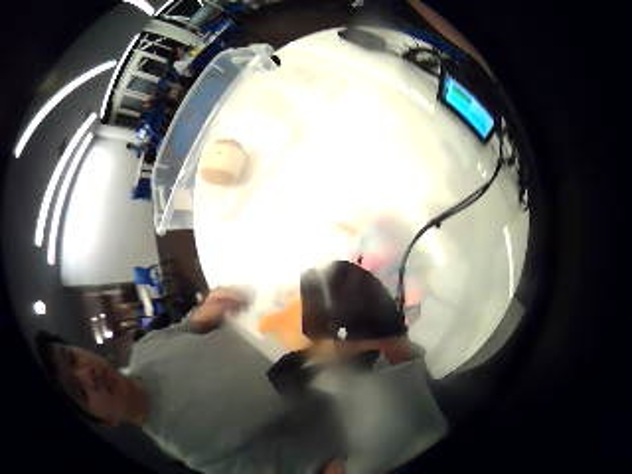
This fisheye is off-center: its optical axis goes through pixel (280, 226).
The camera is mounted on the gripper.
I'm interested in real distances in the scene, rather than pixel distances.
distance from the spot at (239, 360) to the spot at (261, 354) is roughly 68 mm
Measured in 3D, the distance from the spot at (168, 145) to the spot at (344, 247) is 574 mm.
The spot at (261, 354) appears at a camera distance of 352 mm.
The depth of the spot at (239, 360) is 311 mm.
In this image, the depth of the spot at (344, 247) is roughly 241 mm.
